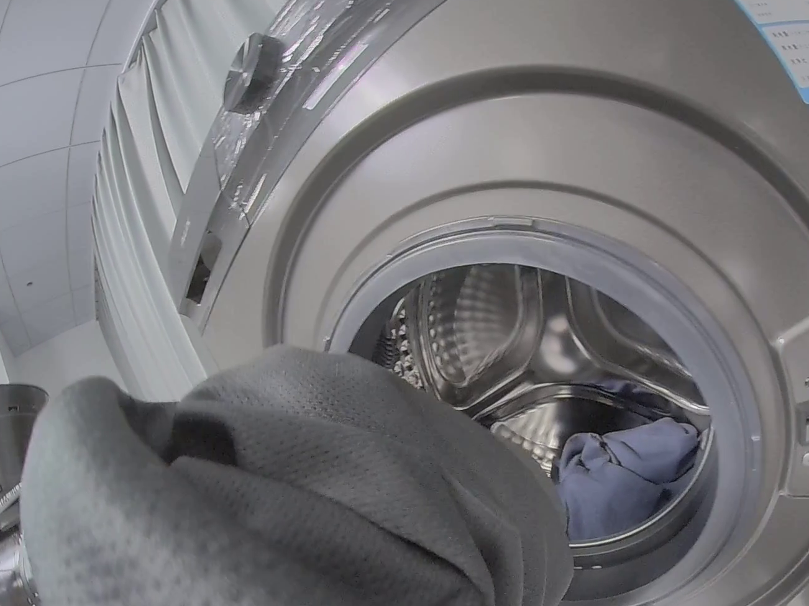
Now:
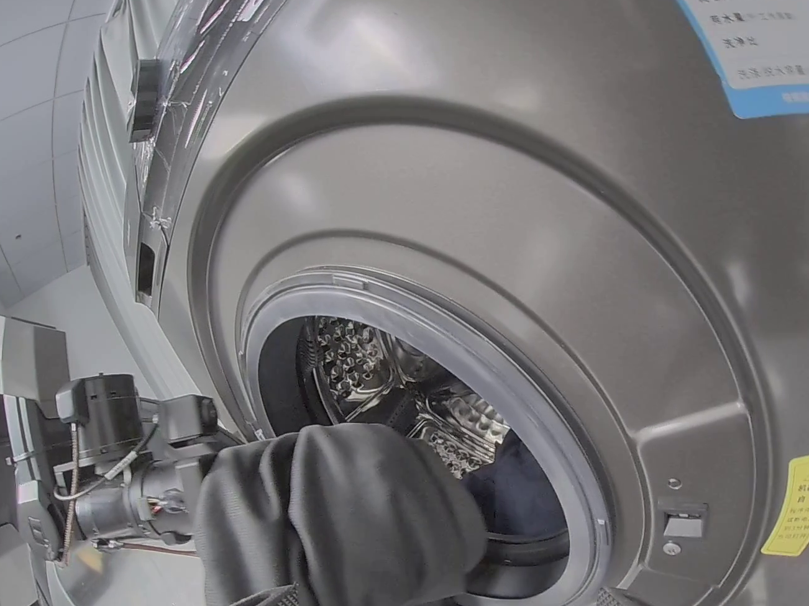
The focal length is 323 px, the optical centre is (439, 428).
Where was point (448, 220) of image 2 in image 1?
[618, 167]
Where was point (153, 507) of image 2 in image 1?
moved
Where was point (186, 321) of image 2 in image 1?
[249, 320]
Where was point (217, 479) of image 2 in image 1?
moved
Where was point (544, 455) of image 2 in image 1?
[705, 374]
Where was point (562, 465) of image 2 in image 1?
[722, 381]
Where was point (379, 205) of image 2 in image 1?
[549, 156]
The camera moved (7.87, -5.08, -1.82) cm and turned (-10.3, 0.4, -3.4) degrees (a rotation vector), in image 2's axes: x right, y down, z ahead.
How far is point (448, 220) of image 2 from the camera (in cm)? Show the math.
Same point in image 1: (618, 167)
Lens distortion: too large to triangulate
Estimated depth ≈ 10.0 cm
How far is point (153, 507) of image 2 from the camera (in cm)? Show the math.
Same point in image 1: it moved, so can't triangulate
Estimated depth ≈ 16.3 cm
